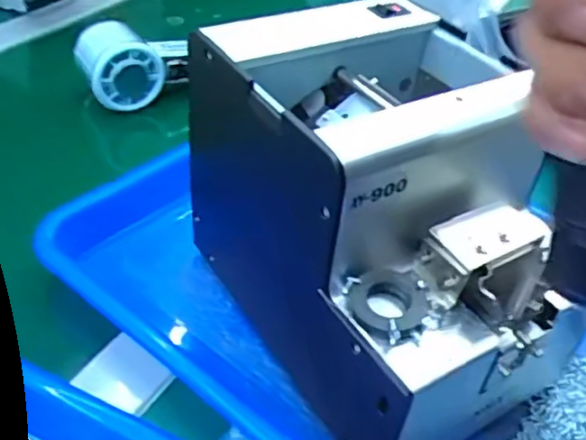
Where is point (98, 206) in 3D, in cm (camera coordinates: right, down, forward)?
(-11.7, -0.8, 37.5)

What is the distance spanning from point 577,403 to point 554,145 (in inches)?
7.59

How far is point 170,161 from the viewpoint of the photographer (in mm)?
407

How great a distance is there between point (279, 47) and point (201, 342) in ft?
0.51

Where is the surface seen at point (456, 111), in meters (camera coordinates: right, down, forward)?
(0.065, -0.043, 0.249)

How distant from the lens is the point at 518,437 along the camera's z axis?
0.987ft

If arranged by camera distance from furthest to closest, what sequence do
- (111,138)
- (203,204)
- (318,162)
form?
(111,138) → (203,204) → (318,162)

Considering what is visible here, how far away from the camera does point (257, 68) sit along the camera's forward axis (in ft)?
0.89

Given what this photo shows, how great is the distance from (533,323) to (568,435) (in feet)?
0.28

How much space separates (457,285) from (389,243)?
0.03 meters

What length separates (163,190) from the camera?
0.40 meters

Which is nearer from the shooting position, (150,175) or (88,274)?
(88,274)

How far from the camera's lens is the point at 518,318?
0.841ft

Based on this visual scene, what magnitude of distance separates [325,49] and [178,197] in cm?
16.3

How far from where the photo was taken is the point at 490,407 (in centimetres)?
30.8

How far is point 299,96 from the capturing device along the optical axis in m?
0.30

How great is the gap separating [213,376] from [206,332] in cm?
3.0

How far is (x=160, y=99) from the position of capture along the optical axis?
536mm

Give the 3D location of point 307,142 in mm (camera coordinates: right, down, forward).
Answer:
(5, -28, 223)

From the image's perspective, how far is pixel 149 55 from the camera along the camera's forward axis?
49.7 centimetres

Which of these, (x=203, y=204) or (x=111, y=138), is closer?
(x=203, y=204)

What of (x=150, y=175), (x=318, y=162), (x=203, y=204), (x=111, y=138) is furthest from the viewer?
(x=111, y=138)
